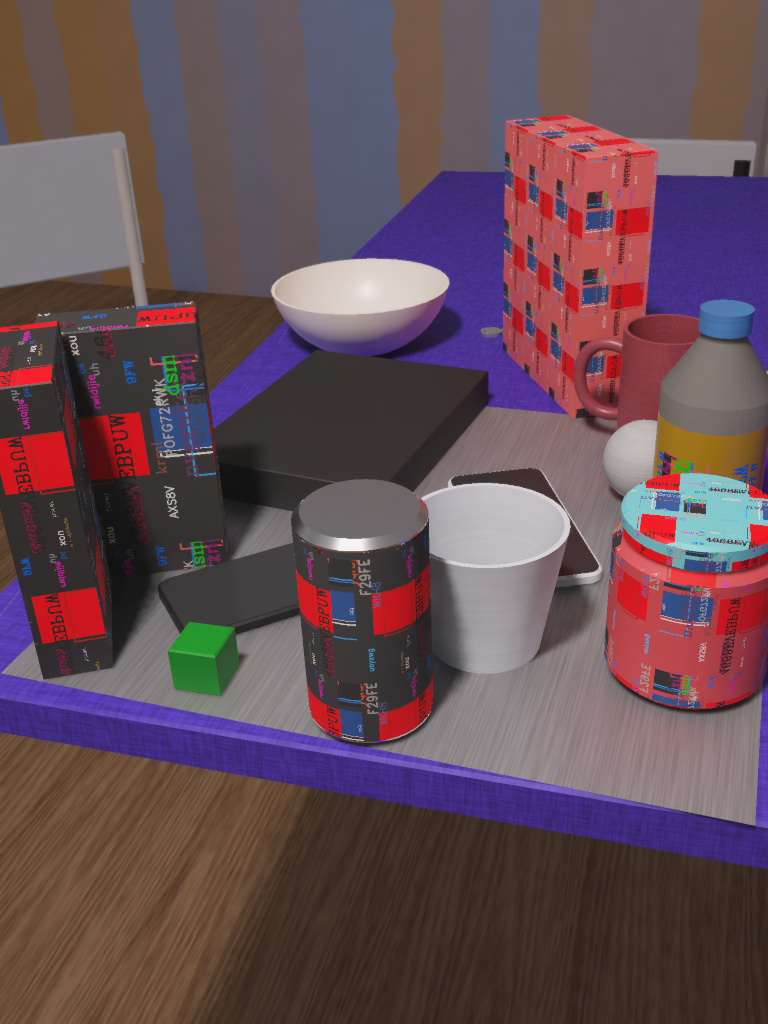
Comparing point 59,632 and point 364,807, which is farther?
point 364,807

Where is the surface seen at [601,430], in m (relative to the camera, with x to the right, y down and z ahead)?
(0.173, -0.065, 0.852)

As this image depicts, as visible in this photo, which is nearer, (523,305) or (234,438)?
(234,438)

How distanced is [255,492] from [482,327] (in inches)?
15.66

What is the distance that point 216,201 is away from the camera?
3.822 meters

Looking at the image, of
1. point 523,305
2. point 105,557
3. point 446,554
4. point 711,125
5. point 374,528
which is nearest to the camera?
point 374,528

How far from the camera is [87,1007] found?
1.402 metres

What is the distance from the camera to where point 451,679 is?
58.7cm

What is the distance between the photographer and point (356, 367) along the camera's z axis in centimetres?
90.9

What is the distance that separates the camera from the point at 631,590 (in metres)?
0.539

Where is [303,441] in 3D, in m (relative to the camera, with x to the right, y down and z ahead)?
(-0.059, -0.052, 0.788)

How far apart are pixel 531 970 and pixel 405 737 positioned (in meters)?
1.021

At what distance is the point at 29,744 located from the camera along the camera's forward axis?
185.5 centimetres

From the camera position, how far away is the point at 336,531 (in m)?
0.492

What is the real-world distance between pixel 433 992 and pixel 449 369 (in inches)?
35.54

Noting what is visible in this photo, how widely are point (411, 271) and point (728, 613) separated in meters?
0.640

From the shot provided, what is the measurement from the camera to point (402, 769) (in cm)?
53.4
